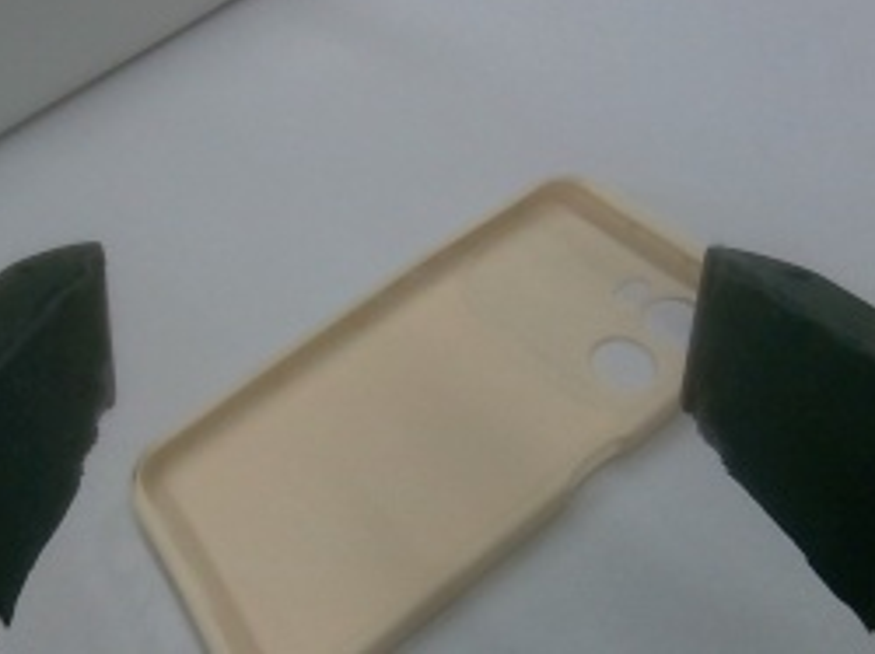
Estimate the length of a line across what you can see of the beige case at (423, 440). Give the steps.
True size ~ 17.0 cm
Edge pixels: (185, 606), (694, 253)
Size in pixels = sqrt((694 - 185)**2 + (606 - 253)**2) = 619 px
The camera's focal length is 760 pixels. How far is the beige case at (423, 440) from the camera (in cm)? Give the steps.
Distance from the camera = focal length * true size / size in pixels = 760 * 17.0 / 619 = 20.9 cm
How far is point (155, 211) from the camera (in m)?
0.296
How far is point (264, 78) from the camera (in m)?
0.342
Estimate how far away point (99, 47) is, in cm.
35.6
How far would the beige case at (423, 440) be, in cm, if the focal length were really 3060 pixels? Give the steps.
Distance from the camera = focal length * true size / size in pixels = 3060 * 17.0 / 619 = 84.0 cm
